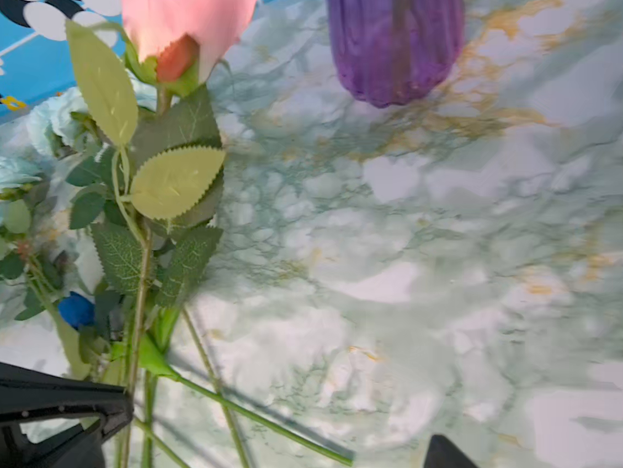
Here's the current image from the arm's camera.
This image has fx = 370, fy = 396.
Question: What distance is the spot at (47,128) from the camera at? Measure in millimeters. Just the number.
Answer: 414

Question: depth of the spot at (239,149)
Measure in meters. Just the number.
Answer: 0.391

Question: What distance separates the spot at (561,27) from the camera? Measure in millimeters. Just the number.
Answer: 341

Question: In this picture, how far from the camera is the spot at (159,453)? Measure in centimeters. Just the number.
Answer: 30.9

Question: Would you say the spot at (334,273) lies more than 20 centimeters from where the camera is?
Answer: Yes.

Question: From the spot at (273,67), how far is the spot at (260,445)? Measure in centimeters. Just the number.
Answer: 35.3

